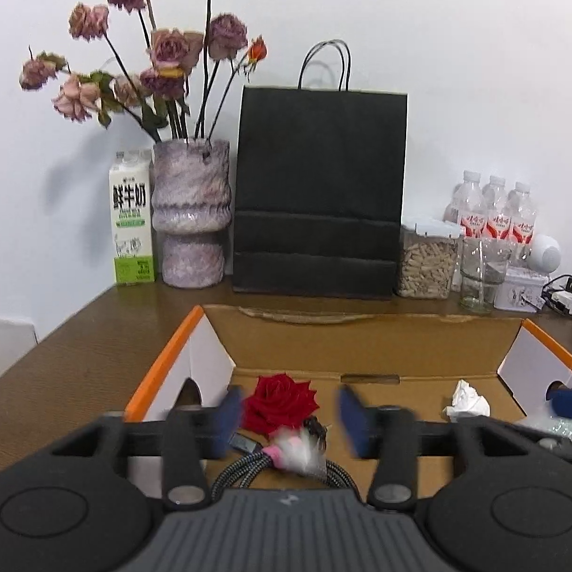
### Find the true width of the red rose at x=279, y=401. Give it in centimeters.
4.7 centimeters.

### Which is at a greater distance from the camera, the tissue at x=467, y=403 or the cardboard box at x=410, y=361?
The cardboard box.

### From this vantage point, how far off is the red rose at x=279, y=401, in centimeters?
25.3 centimeters.

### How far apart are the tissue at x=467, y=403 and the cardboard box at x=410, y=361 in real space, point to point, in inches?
3.1 inches.

